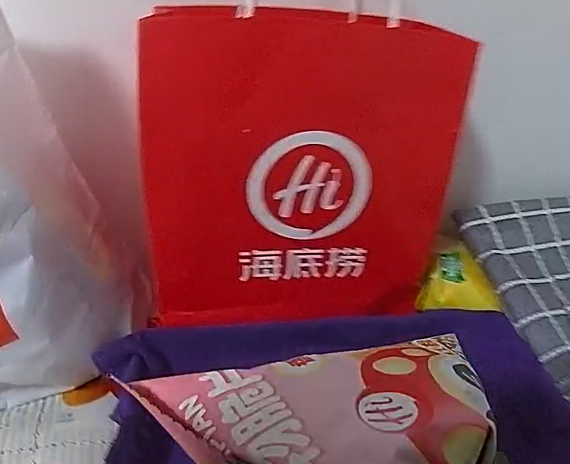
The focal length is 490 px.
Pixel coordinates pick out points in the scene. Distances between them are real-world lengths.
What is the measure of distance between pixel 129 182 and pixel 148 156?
0.126 m

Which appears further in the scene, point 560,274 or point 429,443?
point 560,274

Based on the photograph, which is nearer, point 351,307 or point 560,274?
point 351,307

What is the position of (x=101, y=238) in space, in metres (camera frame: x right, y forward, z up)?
(-0.142, 0.358, 0.000)

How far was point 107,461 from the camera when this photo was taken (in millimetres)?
254

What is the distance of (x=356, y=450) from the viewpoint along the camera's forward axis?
0.254 ft

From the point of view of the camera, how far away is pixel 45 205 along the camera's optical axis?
0.935ft

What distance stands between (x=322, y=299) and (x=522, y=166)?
0.938 ft

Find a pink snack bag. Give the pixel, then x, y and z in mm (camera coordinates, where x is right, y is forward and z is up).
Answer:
(371, 446), at (15, 78, -37)

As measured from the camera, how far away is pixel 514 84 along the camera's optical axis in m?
0.442

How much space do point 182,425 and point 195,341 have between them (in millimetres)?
291

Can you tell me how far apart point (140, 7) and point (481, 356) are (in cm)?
40.9

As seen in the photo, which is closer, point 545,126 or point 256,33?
point 256,33

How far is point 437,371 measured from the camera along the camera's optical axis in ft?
0.311

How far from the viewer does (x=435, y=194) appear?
0.362 meters

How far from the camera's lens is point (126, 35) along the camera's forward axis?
35.3 centimetres

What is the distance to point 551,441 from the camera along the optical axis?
0.302 meters

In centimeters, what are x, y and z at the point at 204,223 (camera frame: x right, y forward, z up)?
(-5.7, 33.8, 0.7)
